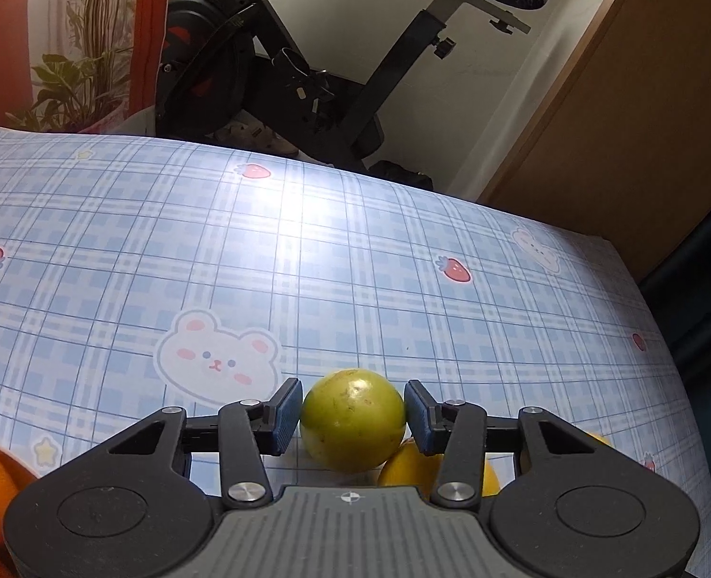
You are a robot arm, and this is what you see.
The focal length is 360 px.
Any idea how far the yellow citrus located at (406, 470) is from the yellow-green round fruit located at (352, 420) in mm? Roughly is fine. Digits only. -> 28
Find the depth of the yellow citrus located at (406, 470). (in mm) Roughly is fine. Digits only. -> 121
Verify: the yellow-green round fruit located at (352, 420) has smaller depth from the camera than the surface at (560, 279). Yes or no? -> Yes.
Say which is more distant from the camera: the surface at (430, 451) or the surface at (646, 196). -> surface at (646, 196)
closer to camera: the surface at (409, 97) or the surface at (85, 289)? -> surface at (85, 289)
